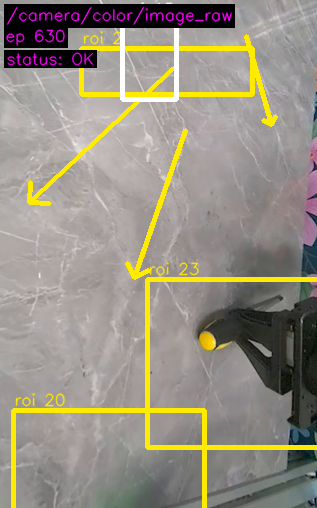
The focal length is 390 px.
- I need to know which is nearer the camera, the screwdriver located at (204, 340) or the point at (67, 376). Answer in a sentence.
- Pretty sure it's the point at (67, 376).
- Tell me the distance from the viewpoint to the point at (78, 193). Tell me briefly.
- Maybe 0.315 m.
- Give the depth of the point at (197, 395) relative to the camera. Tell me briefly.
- Around 0.424 m.
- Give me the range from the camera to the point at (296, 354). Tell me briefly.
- About 0.339 m from the camera.
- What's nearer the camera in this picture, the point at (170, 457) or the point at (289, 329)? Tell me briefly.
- The point at (289, 329), it seems.
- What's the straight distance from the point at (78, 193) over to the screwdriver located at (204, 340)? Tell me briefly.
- Roughly 0.187 m.
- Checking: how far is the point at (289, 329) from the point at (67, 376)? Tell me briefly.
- About 0.169 m apart.
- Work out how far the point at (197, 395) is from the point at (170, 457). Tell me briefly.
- Straight line: 0.055 m.
